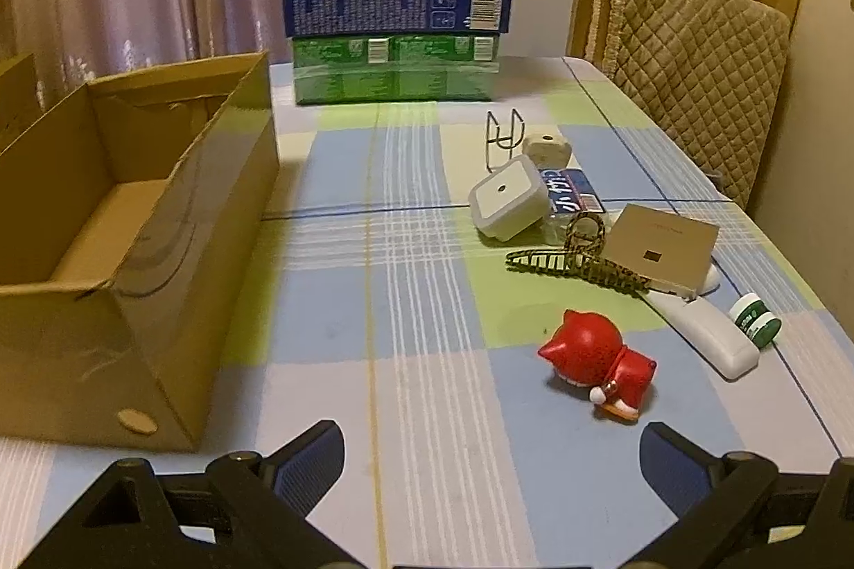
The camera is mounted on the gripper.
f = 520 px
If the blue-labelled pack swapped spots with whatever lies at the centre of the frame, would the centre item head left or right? right
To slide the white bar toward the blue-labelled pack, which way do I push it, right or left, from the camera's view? left
